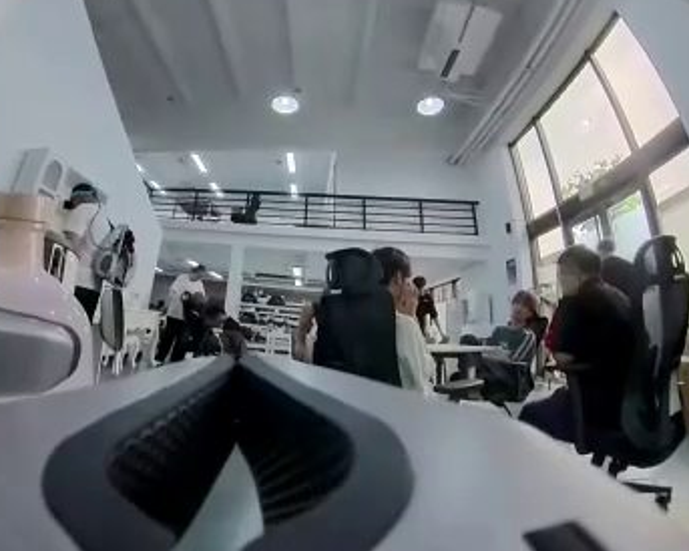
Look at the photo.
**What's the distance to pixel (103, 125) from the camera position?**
91.2 in

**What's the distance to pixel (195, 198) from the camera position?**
239.9 in

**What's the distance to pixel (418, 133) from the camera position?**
256.5 in

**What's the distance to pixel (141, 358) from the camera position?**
143.6 in

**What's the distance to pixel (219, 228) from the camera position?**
228.7 in

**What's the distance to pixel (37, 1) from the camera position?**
37.1 in

